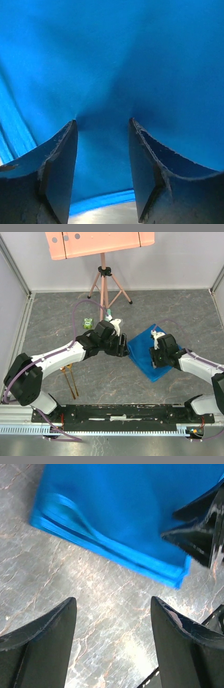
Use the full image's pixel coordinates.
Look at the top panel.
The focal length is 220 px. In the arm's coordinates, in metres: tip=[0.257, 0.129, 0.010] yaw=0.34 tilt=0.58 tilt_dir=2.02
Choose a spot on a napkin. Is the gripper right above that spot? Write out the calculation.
Napkin: pixel (197, 53)
Going straight down, the gripper lands at: (103, 123)
Offset right in the picture ≈ 0.056 m
Offset up in the picture ≈ 0.048 m
Picture right, in the arm's axes = (cos(yaw), sin(yaw)) = (cos(0.34), sin(0.34)) = (0.943, 0.333)
Picture up, in the arm's axes = (-sin(yaw), cos(yaw)) = (-0.333, 0.943)
Move = offset right · picture right + offset up · picture up = 0.056 · (0.943, 0.333) + 0.048 · (-0.333, 0.943) = (0.037, 0.064) m
New position = tip + move = (0.257, 0.129) + (0.037, 0.064) = (0.294, 0.193) m
Distance to move = √(0.037² + 0.064²) = 0.074 m
Lined up (within 0.02 m)? 0.074 ≥ 0.02, so no
